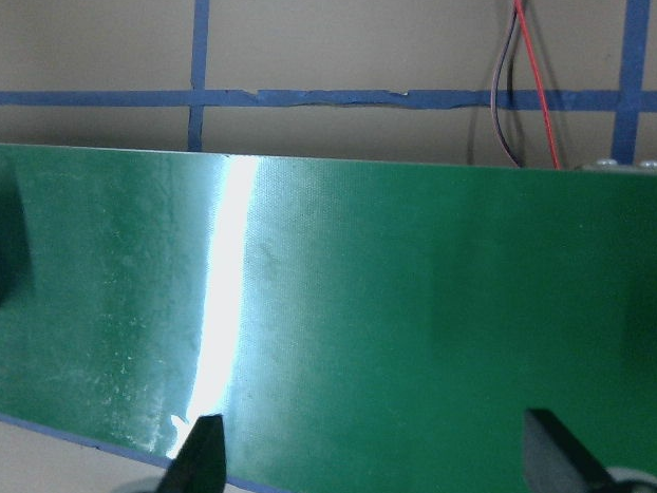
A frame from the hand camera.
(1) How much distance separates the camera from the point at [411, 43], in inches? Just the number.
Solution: 10.2
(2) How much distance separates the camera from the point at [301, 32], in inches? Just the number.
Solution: 11.0
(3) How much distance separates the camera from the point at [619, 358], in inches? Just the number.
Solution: 6.9
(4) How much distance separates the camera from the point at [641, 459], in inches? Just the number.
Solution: 7.0
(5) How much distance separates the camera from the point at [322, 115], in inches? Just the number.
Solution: 11.0
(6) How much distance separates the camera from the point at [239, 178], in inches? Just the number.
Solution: 8.6
